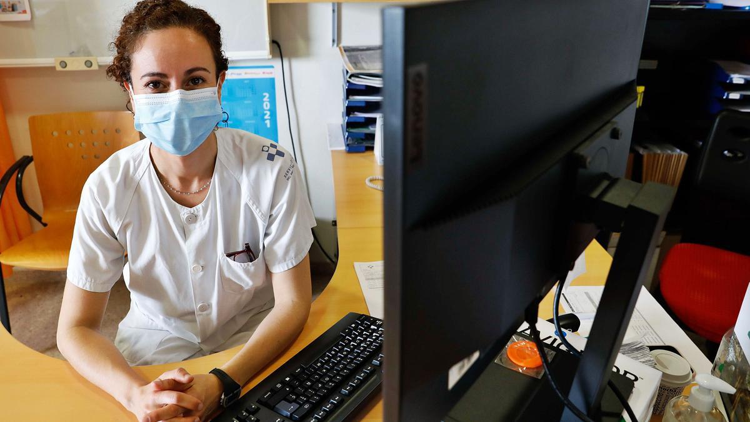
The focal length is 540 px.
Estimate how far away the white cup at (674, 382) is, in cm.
81.7
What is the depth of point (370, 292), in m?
1.249
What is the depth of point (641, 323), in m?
1.057
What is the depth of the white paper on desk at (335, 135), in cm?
241.8
